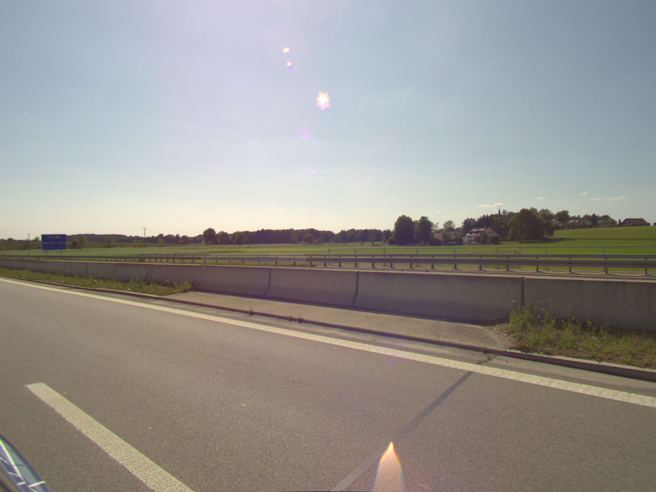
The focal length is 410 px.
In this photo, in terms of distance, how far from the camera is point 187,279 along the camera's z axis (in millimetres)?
13977

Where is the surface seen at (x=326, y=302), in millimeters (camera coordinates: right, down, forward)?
(-22, 1275, 9530)

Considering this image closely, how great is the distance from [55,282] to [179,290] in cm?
1098

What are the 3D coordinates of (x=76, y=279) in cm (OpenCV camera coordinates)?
(-1239, 162, 2015)

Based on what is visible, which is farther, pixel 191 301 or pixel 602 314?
pixel 191 301

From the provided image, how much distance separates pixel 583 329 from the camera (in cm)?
589

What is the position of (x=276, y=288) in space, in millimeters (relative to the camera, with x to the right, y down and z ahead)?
(-1382, 1093, 10920)

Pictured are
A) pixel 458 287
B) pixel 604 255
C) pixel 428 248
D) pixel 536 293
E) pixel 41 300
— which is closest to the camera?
pixel 536 293

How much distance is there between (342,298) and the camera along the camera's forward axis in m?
9.30

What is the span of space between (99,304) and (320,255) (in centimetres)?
1735

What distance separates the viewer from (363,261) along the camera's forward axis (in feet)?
82.8

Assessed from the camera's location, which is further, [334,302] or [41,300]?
[41,300]

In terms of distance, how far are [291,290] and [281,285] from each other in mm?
421

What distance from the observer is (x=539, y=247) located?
776 inches

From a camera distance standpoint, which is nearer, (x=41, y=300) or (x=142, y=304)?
(x=142, y=304)

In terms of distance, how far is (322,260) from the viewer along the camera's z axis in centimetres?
2754

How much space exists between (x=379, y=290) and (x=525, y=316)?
3.13 meters

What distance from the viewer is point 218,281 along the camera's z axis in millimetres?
12753

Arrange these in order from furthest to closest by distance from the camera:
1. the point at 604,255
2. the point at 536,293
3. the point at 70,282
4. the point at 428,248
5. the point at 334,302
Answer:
the point at 428,248, the point at 70,282, the point at 604,255, the point at 334,302, the point at 536,293

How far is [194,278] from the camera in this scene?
45.0 ft

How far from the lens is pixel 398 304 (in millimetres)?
8319

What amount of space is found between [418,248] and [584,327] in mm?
18187

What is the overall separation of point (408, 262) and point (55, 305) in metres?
16.9
